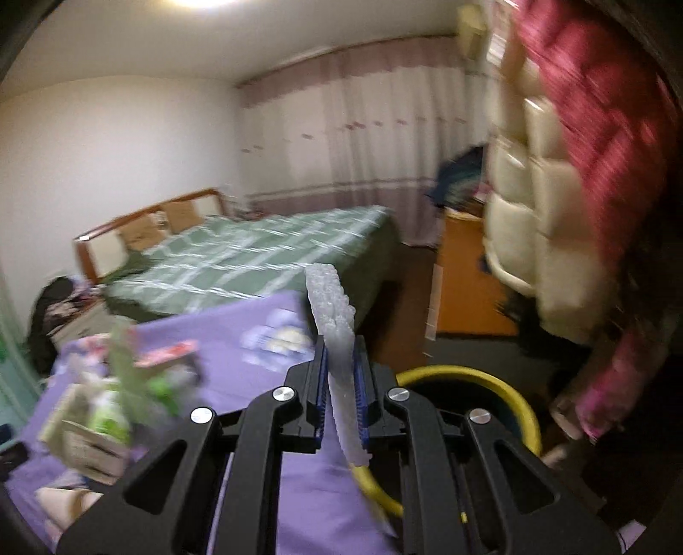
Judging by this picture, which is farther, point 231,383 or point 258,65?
point 258,65

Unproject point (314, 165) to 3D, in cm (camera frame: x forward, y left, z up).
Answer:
(302.7, 29.7, 139.6)

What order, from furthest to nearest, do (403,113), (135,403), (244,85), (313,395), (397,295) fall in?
(244,85)
(403,113)
(397,295)
(135,403)
(313,395)

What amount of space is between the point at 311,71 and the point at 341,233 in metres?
2.53

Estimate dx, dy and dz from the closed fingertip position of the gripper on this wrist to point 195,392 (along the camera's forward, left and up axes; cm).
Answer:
(15.5, 19.0, -11.3)

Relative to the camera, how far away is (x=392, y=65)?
218.0 centimetres

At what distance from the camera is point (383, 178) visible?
2.79 m

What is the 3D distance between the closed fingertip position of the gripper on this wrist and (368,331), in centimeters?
159.1

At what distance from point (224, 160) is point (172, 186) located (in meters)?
0.90

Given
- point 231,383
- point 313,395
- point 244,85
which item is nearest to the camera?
point 313,395

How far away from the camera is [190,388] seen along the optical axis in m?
0.28

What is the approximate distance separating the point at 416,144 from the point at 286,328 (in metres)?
2.76

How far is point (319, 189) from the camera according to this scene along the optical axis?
3.12 metres

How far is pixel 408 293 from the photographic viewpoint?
2059mm

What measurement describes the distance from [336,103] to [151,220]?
241.3cm

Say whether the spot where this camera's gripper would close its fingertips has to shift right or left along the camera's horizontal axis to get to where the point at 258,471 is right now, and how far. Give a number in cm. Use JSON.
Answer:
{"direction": "left", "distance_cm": 1.9}

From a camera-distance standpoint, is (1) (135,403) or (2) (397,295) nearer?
(1) (135,403)

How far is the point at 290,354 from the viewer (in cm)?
35.2

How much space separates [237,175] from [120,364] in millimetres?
3583

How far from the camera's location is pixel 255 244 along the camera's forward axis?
167.0cm

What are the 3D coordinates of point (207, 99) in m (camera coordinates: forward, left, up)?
(2.507, 1.714, 2.334)

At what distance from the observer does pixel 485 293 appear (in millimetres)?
745

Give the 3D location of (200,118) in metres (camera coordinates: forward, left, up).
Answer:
(2.493, 1.730, 2.006)

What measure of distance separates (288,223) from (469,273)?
1.56 metres

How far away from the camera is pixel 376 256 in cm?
169.6

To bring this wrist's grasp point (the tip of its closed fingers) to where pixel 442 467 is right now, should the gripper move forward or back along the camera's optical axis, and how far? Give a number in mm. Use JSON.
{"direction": "back", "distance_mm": 82}

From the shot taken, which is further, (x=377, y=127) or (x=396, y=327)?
(x=377, y=127)
